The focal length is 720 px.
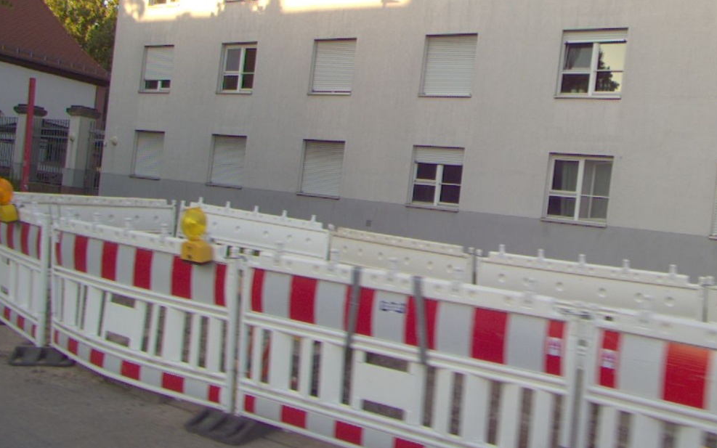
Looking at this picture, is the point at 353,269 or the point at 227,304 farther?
the point at 353,269

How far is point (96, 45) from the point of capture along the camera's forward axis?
54756 mm

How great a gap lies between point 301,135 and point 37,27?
1142 inches

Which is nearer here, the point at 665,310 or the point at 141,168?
the point at 665,310

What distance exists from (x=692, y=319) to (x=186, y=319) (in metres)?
3.97

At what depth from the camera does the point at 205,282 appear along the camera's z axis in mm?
4582

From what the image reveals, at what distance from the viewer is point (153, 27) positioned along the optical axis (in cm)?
2499

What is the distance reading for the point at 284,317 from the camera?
424 centimetres

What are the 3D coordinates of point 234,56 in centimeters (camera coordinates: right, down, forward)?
(-365, -489, 2274)

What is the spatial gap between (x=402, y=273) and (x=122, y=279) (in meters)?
3.19

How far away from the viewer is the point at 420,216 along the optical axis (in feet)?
58.6

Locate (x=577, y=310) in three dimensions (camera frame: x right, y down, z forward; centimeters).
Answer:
(198, 75, 626)

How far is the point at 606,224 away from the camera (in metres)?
14.9

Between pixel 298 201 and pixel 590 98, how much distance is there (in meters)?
8.76

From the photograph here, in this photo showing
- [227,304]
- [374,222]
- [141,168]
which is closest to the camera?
[227,304]

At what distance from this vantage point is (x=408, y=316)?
3.71m

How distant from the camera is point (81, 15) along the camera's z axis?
198 feet

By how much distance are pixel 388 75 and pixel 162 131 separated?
8979 millimetres

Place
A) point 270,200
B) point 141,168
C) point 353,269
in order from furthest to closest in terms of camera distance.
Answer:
point 141,168 → point 270,200 → point 353,269

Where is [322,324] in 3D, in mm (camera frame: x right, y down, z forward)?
(-190, 543, 4073)

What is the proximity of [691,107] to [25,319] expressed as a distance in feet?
40.9

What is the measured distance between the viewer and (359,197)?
62.7 feet

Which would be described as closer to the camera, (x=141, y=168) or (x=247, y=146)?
(x=247, y=146)
